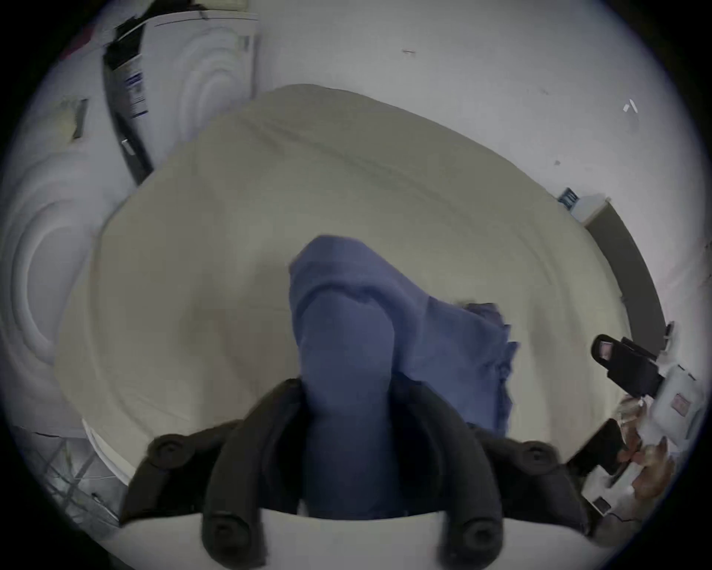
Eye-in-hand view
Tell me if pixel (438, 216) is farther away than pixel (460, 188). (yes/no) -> No.
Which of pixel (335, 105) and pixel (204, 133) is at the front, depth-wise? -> Pixel (204, 133).
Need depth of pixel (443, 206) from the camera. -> 300 mm.
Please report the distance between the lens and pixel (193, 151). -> 256 mm.
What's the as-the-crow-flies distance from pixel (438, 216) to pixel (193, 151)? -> 442 mm.
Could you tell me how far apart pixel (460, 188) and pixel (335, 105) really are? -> 461 mm.
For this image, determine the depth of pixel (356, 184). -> 274 mm.
